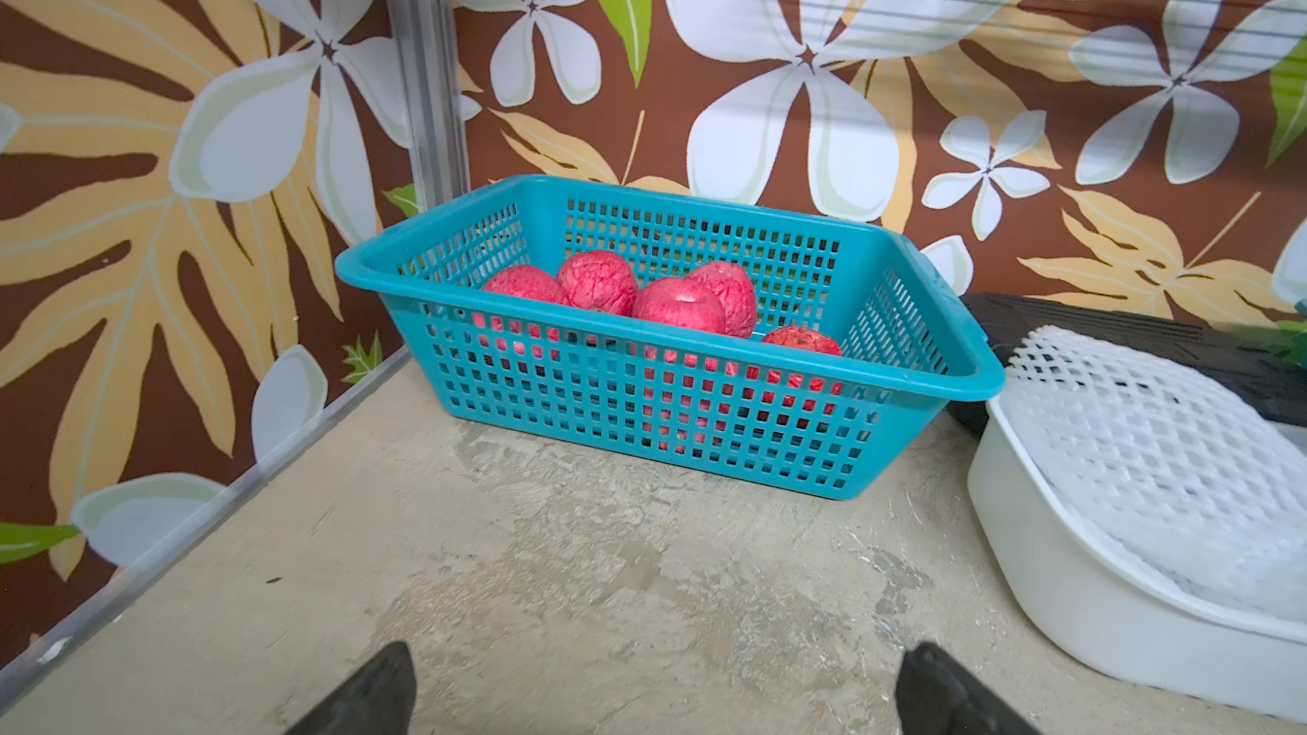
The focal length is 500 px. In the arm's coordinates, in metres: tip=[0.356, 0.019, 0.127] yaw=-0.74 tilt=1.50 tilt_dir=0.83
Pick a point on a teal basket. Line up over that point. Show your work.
Teal basket: pixel (799, 421)
Where the gripper would land: below the picture
Gap right in the picture: about 0.082 m
Gap up in the picture: about 0.173 m
Picture right, in the arm's axes = (cos(yaw), sin(yaw)) = (cos(-0.74), sin(-0.74)) = (0.738, -0.674)
Picture up, in the arm's axes = (-sin(yaw), cos(yaw)) = (0.674, 0.738)
Move = gap right * picture right + gap up * picture up = 0.082 * (0.738, -0.674) + 0.173 * (0.674, 0.738) = (0.177, 0.072) m
Goal = tip + move = (0.356, 0.019) + (0.177, 0.072) = (0.533, 0.091) m
Distance to move = sqrt(0.177^2 + 0.072^2) = 0.191 m
Lined up to begin with (within 0.02 m)? 0.191 >= 0.02, so no
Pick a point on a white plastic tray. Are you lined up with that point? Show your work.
White plastic tray: pixel (1152, 635)
Where the gripper would land: below the picture
Gap right in the picture: about 0.208 m
Gap up in the picture: about 0.071 m
Picture right, in the arm's axes = (cos(yaw), sin(yaw)) = (cos(-0.74), sin(-0.74)) = (0.738, -0.674)
Picture up, in the arm's axes = (-sin(yaw), cos(yaw)) = (0.674, 0.738)
Move = gap right * picture right + gap up * picture up = 0.208 * (0.738, -0.674) + 0.071 * (0.674, 0.738) = (0.201, -0.088) m
Goal = tip + move = (0.356, 0.019) + (0.201, -0.088) = (0.557, -0.069) m
Distance to move = sqrt(0.201^2 + (-0.088)^2) = 0.219 m
Lined up (within 0.02 m)? 0.219 >= 0.02, so no
